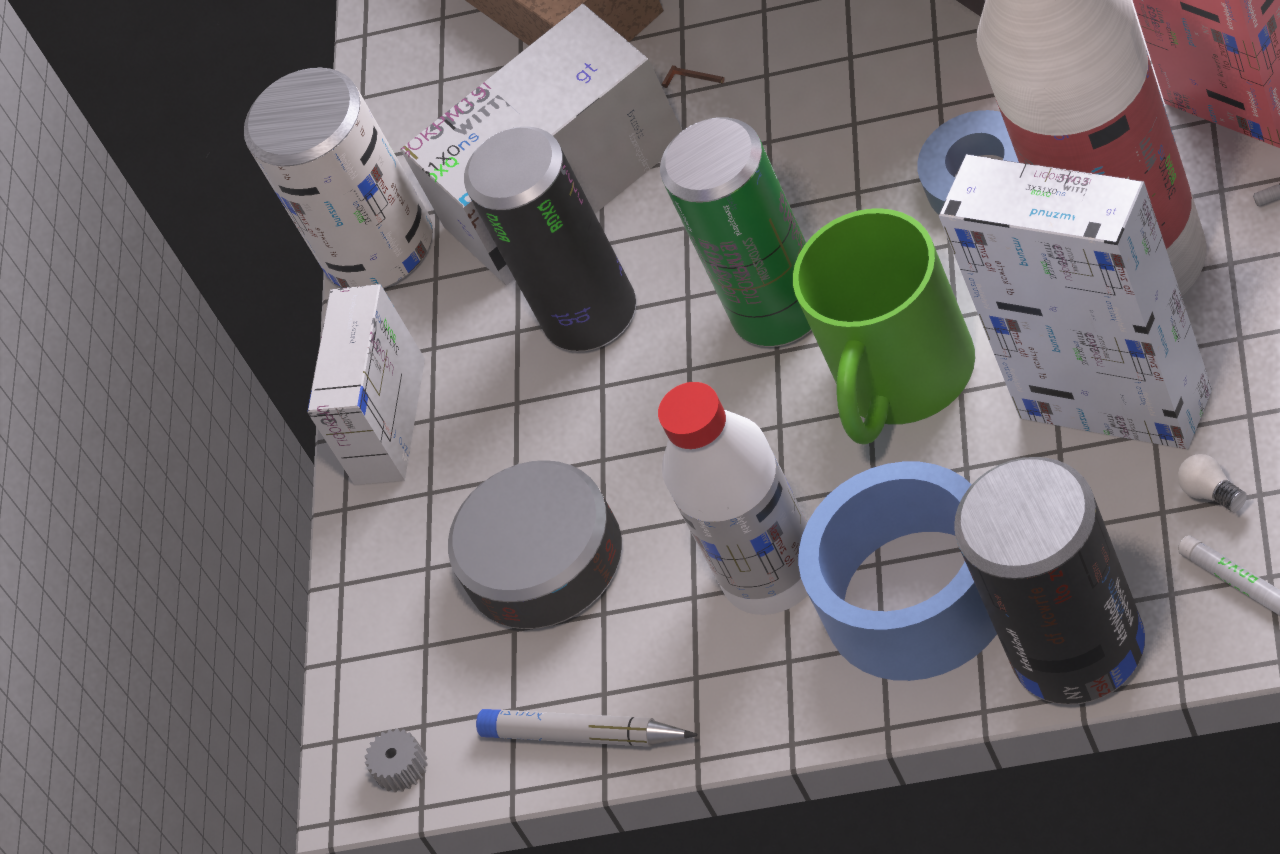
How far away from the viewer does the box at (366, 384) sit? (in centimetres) 203 cm.
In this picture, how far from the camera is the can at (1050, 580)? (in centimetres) 178 cm.
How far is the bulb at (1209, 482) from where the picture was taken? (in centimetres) 189 cm.
